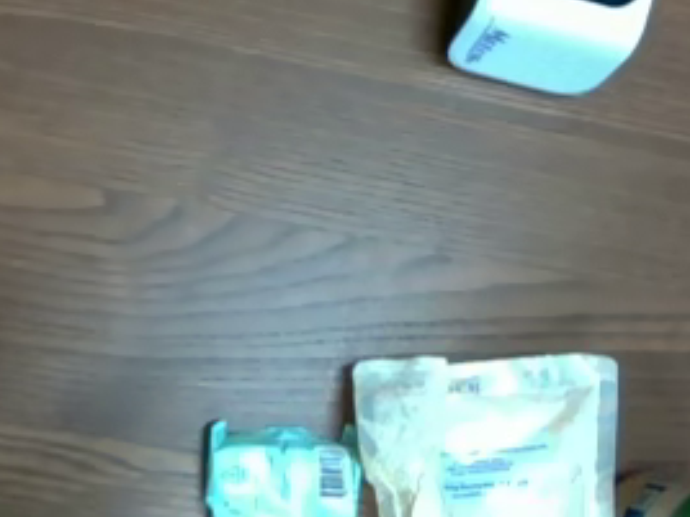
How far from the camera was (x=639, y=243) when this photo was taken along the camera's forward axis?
0.50 m

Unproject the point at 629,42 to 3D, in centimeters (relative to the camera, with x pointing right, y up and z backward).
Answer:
(14.4, 11.0, -44.3)

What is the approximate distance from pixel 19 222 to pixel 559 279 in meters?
0.29

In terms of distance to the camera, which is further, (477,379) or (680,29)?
(680,29)

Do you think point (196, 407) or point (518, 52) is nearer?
point (196, 407)

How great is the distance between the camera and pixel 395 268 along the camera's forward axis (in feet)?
1.50

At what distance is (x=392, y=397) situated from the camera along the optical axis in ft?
1.37

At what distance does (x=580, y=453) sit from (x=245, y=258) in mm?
198

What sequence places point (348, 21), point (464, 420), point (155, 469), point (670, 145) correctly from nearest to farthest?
point (155, 469), point (464, 420), point (348, 21), point (670, 145)

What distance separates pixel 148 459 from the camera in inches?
15.97

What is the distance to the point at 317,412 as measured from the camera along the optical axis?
17.00 inches

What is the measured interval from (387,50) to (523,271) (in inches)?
5.71

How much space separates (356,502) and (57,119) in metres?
0.24

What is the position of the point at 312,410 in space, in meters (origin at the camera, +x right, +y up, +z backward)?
(-0.018, -0.078, -0.431)

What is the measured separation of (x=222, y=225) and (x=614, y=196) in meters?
0.23

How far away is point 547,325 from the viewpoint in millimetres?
474

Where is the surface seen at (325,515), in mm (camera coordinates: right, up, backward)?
(-10, -123, -400)

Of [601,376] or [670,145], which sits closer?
[601,376]

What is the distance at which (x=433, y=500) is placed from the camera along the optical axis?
1.307 ft

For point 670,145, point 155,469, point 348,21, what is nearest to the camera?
point 155,469

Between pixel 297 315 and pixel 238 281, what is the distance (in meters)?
0.04

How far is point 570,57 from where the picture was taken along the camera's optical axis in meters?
0.46

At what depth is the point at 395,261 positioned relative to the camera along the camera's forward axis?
1.497 feet
